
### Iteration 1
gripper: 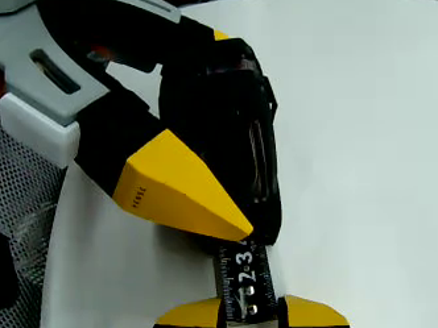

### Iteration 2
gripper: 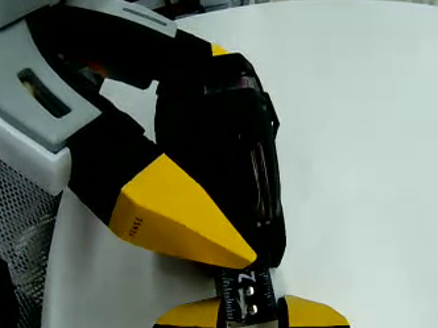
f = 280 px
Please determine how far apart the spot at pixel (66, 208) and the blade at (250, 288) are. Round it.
~15 cm

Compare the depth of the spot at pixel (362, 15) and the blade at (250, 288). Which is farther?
the spot at pixel (362, 15)

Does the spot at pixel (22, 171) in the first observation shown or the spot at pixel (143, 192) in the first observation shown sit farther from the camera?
the spot at pixel (22, 171) in the first observation shown

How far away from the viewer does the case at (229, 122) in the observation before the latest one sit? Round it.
~11 cm

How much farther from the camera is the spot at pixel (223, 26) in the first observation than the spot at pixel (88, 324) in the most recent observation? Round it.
21 cm

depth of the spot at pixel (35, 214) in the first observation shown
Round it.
~19 cm

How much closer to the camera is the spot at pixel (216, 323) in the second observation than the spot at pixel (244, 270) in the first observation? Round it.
3 cm

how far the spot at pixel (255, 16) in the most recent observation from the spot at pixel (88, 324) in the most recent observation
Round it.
~42 cm

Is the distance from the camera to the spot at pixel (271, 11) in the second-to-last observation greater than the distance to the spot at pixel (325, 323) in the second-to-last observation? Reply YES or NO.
YES

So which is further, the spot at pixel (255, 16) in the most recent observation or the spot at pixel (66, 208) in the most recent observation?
the spot at pixel (255, 16) in the most recent observation

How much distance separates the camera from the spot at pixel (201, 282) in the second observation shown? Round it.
~14 cm

